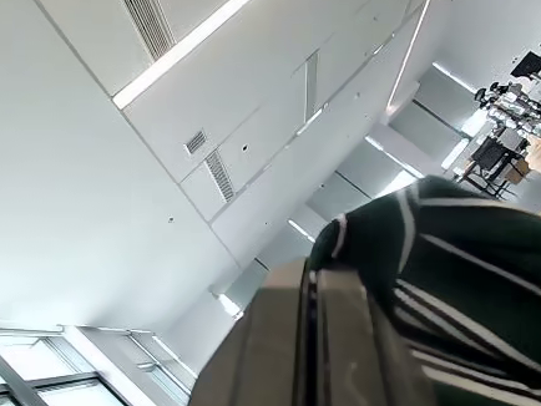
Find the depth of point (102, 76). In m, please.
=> Estimated at 2.04 meters.
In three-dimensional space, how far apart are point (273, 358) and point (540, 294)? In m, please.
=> Just about 0.06 meters.
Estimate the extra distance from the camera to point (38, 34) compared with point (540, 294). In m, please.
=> Point (38, 34) sits 1.66 meters further back.
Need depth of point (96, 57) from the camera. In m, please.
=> About 1.96 meters from the camera.
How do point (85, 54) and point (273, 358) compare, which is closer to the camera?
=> Point (273, 358) sits closer.
